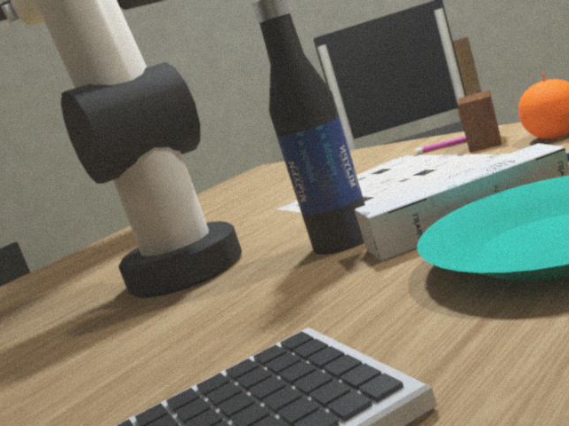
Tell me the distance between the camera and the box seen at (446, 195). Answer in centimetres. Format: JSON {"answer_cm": 56.7}
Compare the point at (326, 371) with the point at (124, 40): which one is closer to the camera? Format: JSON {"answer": "point at (326, 371)"}
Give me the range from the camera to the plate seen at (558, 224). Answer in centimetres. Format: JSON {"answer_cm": 50.7}
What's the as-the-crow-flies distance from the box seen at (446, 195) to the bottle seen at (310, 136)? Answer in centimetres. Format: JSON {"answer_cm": 12.8}
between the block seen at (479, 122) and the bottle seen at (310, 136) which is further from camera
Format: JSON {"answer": "block"}
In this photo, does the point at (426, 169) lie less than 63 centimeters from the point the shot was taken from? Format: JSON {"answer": false}
